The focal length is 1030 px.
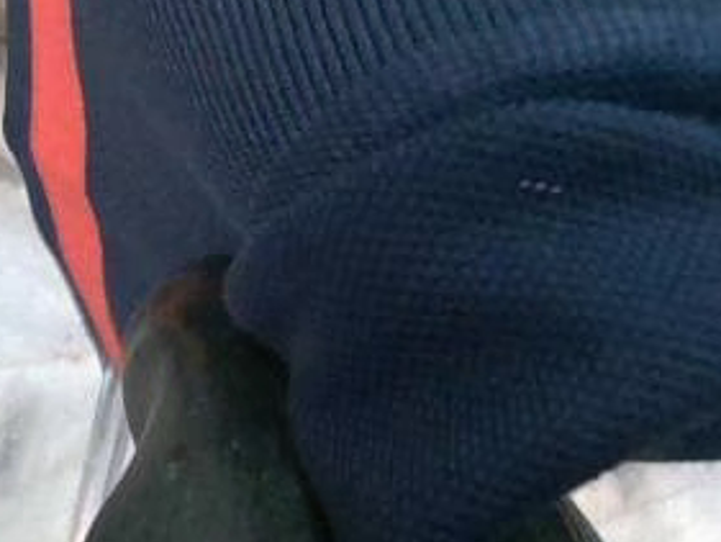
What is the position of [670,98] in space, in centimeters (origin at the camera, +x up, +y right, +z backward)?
(1.0, 1.8, -6.2)

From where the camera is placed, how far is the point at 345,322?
62 millimetres

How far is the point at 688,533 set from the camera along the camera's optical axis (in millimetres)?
945

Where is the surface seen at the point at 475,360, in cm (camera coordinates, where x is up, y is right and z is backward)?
(-0.5, 0.6, -5.8)

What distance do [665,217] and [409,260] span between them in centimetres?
1.4

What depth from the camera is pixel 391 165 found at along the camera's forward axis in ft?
0.203

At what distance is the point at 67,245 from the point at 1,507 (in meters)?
0.789

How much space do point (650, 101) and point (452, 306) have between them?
0.017 metres

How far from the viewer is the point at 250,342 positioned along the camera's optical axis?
0.072m

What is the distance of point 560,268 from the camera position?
5.8 cm

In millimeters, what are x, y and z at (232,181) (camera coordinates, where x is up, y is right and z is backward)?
(7, -10, -78)

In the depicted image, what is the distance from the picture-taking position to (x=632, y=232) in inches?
2.32

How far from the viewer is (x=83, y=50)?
0.118 meters

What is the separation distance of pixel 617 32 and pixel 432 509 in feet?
0.096

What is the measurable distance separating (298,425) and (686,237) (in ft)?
0.081

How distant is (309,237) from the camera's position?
6.4cm

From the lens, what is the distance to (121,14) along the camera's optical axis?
0.325ft
